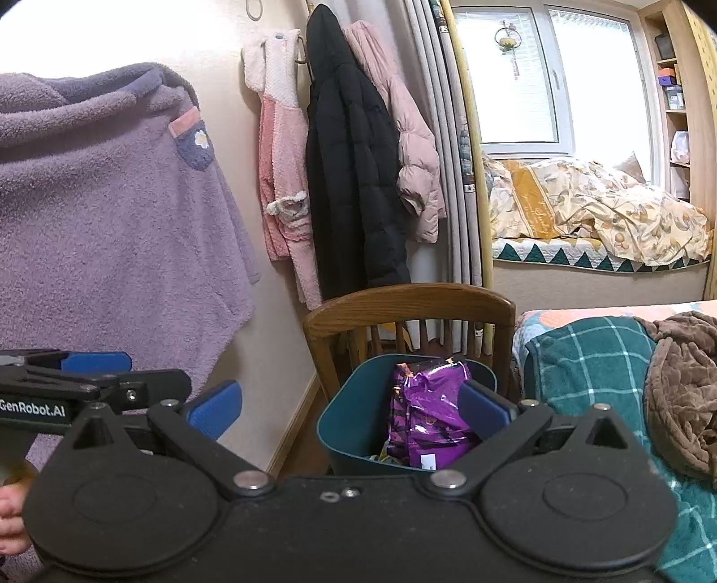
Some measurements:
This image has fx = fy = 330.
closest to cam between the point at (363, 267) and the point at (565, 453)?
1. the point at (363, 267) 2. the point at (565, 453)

2

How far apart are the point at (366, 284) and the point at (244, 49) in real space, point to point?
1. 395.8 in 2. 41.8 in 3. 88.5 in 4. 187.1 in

2

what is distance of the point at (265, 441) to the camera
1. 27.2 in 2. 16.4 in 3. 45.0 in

3

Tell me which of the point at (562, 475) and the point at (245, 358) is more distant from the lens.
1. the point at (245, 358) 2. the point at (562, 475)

1

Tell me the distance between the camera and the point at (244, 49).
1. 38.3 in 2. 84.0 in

1

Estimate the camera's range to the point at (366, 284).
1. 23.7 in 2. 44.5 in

2

